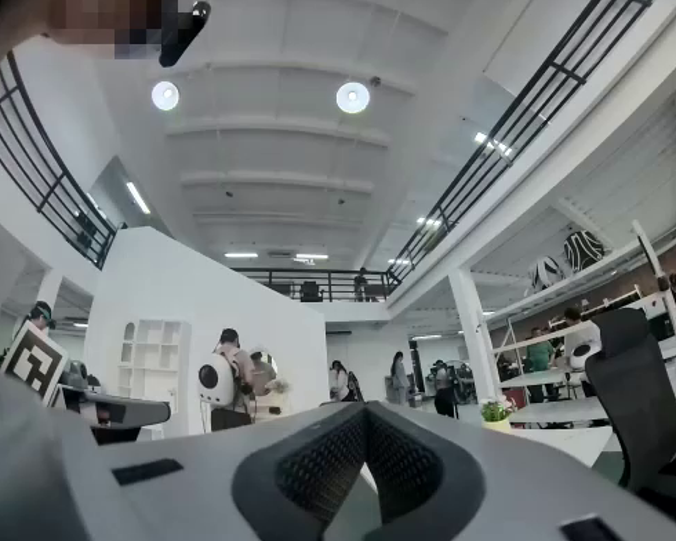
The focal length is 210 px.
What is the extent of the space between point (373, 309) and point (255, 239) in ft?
18.122

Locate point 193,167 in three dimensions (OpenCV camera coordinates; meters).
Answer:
(-4.129, -2.988, 5.247)

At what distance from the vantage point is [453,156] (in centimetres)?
512.6

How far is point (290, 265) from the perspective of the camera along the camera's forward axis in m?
9.048

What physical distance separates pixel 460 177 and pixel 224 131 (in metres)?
5.393

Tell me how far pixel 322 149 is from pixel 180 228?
5.409 meters

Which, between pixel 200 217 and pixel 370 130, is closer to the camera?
pixel 370 130

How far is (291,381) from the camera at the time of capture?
7.986ft

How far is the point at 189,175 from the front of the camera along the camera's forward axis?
17.310 ft

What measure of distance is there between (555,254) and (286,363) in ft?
16.258

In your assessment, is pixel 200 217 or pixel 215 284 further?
pixel 200 217

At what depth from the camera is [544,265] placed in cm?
149.2

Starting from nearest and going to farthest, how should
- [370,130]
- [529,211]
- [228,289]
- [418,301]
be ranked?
[529,211] → [228,289] → [418,301] → [370,130]

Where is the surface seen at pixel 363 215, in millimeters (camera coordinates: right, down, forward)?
(861, -1922, 7213)

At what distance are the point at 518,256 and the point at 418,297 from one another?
1.949 metres

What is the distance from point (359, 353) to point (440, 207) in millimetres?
4295

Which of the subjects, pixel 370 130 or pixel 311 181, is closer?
pixel 370 130

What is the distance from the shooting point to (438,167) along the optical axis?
5.516 m

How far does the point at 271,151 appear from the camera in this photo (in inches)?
204.90

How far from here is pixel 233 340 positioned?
1912mm

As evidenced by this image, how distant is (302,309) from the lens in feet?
9.988

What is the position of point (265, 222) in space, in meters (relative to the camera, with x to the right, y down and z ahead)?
(-2.537, -1.684, 7.240)

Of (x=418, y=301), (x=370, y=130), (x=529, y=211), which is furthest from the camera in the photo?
(x=370, y=130)
